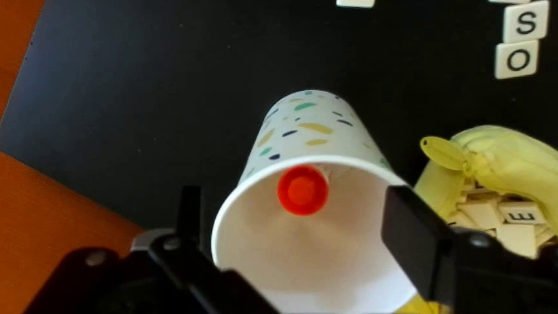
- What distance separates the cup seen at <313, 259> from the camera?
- 23.8 cm
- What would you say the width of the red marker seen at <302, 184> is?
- 1.8 cm
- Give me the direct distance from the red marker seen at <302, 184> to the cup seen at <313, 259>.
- 7.9 cm
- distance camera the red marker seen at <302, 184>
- 17.3 cm
